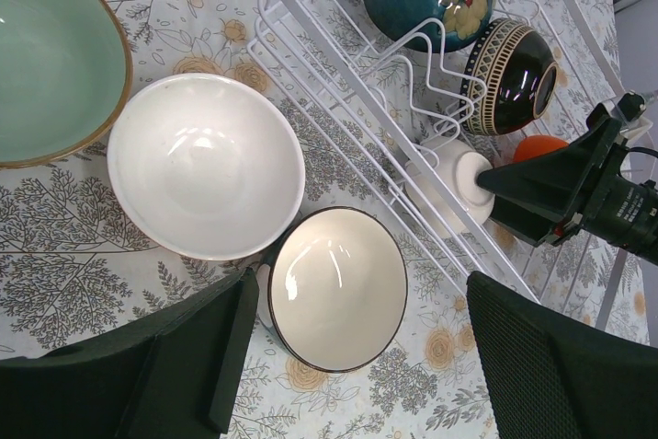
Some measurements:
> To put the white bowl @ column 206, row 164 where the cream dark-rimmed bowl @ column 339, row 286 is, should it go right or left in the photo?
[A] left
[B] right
B
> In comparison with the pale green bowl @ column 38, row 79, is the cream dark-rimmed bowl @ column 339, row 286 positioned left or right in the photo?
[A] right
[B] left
A
